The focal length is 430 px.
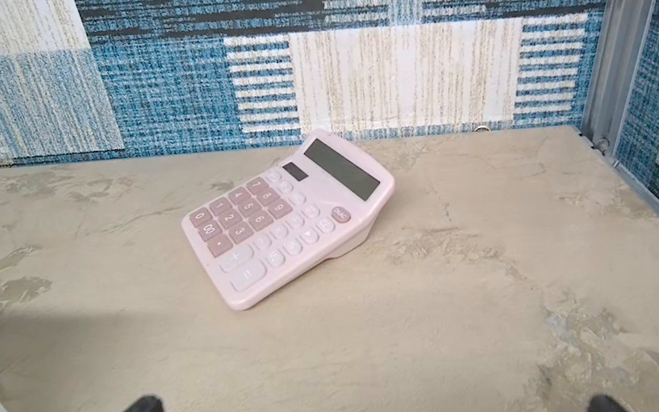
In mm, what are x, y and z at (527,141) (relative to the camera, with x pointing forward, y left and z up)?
(435, -214, 65)

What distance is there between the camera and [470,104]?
465 mm

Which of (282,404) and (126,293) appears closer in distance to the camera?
(282,404)

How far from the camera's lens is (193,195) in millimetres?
412

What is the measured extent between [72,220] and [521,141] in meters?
0.437

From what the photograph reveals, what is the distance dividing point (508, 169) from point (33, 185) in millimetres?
473

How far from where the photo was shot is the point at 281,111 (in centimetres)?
48.5

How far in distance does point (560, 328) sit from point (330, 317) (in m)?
0.142

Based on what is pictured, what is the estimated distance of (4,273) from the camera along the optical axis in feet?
1.177

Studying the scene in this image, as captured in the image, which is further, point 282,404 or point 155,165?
point 155,165

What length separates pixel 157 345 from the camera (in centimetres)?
28.1

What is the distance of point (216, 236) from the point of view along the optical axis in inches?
13.11

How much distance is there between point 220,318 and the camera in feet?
0.957

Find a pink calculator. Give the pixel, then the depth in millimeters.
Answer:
[294,217], 324 millimeters

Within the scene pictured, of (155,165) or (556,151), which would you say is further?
(155,165)

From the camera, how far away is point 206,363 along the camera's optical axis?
10.46 inches

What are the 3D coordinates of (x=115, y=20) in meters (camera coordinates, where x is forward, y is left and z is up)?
(0.443, 0.210, 0.174)

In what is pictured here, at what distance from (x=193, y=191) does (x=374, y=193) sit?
189 mm
